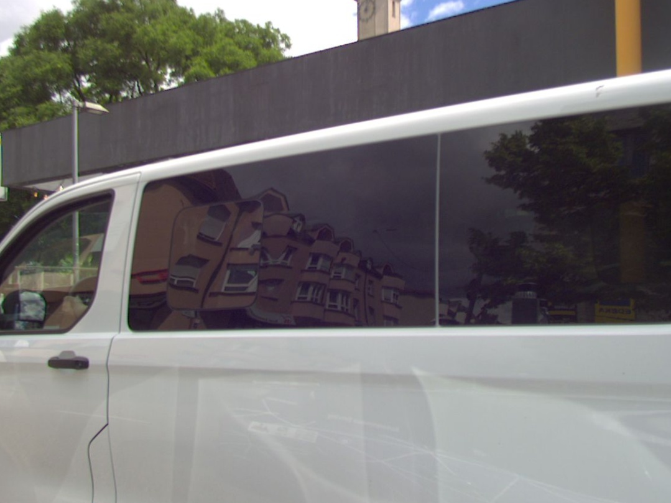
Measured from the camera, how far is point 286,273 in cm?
190

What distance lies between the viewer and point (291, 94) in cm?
185

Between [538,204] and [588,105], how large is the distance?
0.25 meters

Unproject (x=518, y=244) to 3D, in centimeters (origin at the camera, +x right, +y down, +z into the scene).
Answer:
(46, -2, 158)

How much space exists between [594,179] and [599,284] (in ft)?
0.78

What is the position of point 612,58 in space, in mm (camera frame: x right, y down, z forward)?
(668, -451, 1541)

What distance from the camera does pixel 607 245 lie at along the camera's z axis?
1433mm

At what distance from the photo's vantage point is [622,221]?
1.42 metres

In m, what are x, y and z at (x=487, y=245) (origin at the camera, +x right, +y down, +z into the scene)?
(0.34, -0.01, 1.40)

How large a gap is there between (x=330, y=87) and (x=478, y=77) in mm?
493

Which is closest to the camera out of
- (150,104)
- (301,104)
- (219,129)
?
(301,104)

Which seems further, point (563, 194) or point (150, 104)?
point (150, 104)

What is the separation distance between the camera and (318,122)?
169cm

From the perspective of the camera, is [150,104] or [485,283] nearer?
[485,283]

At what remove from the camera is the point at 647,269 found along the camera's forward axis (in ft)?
4.56

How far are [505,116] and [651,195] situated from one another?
1.30 ft

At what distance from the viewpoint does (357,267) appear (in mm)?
1756

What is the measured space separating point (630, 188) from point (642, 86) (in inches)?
9.1

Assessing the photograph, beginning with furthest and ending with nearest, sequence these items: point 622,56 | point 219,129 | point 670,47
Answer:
1. point 219,129
2. point 622,56
3. point 670,47

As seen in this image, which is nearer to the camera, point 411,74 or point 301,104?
point 411,74

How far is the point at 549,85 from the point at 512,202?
11.0 inches

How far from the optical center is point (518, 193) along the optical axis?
5.14 ft

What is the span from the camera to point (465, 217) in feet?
5.24
